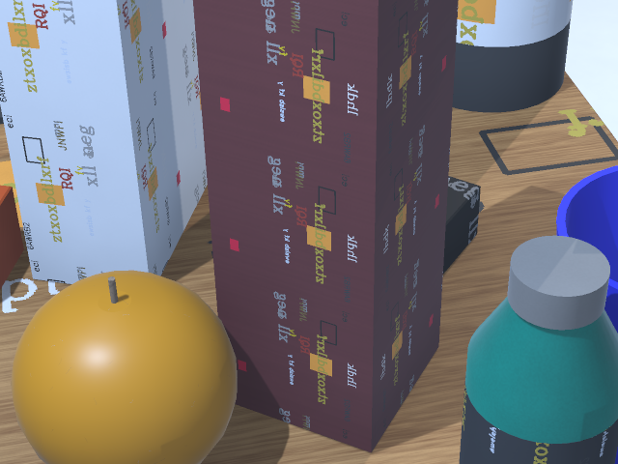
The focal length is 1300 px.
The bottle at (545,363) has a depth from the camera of 39.5 centimetres.
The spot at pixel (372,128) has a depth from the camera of 41.3 centimetres.
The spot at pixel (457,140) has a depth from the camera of 67.9 centimetres.
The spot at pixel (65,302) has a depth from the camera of 46.4 centimetres.
